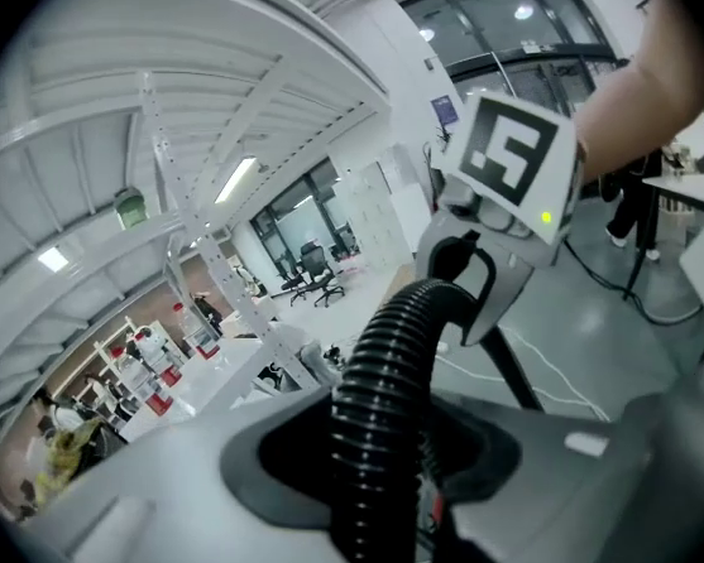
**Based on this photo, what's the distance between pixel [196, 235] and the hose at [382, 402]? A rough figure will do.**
Roughly 55 centimetres.

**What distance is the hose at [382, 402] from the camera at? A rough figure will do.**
Roughly 7 centimetres.

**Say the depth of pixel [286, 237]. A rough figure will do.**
Roughly 511 centimetres.

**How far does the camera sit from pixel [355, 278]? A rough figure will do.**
Roughly 394 centimetres.

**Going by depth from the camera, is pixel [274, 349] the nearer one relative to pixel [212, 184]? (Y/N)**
Y.

